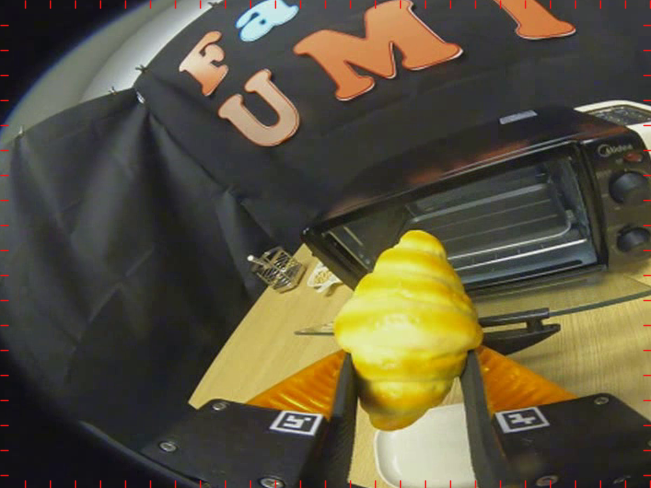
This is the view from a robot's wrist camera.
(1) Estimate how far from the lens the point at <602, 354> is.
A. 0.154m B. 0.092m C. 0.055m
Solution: A.
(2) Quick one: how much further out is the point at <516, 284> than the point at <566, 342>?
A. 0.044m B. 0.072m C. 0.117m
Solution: B.
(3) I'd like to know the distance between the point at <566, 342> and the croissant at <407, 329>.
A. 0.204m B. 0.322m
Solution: A.
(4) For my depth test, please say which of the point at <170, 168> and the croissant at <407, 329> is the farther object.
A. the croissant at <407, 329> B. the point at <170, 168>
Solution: B.
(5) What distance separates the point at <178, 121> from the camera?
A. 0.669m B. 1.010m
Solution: B.
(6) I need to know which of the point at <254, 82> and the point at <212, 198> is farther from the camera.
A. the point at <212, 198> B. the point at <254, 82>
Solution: A.
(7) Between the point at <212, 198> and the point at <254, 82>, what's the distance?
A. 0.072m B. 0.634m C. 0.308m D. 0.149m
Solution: B.
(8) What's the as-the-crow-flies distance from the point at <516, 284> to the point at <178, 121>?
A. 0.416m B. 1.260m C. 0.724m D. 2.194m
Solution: B.
